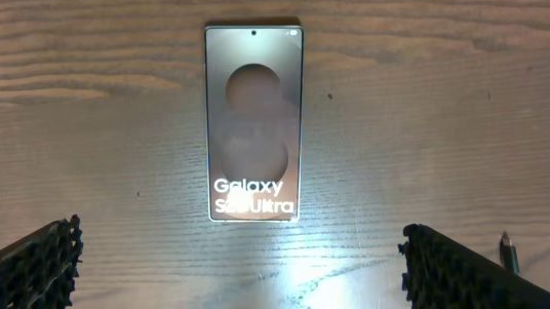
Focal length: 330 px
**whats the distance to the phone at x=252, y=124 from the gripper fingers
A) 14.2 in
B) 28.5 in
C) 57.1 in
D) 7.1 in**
D

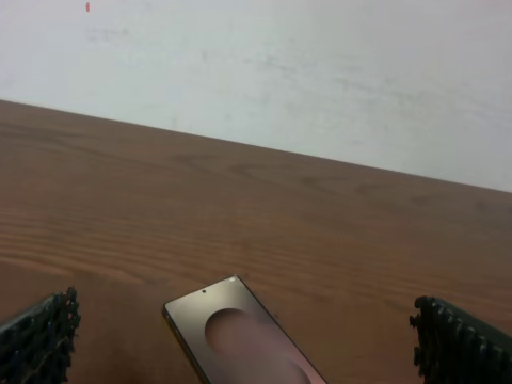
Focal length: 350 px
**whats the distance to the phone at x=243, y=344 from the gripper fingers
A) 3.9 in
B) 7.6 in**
B

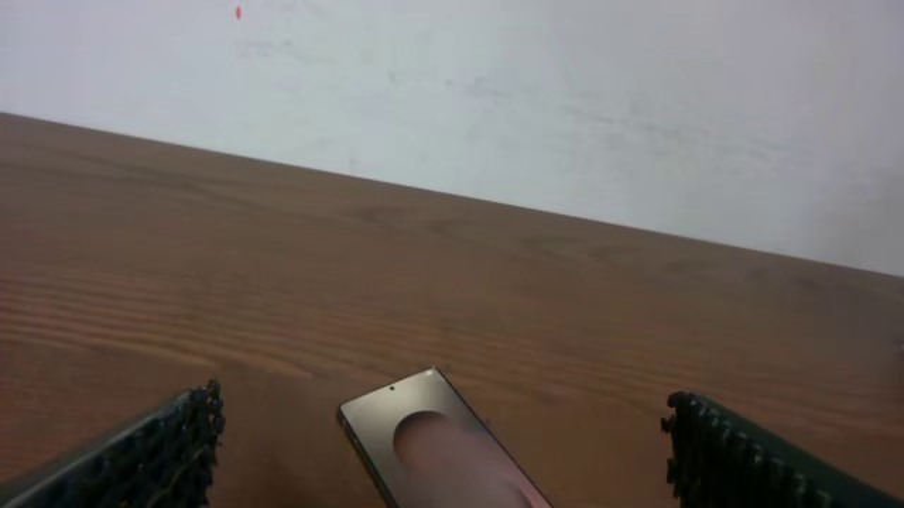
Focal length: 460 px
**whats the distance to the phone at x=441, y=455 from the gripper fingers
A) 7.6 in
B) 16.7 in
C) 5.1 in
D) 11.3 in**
A

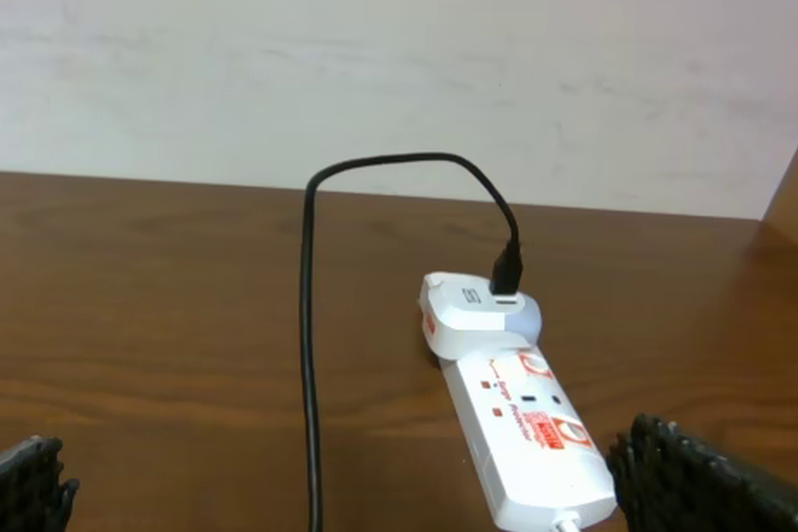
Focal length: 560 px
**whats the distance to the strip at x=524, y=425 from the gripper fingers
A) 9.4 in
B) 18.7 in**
A

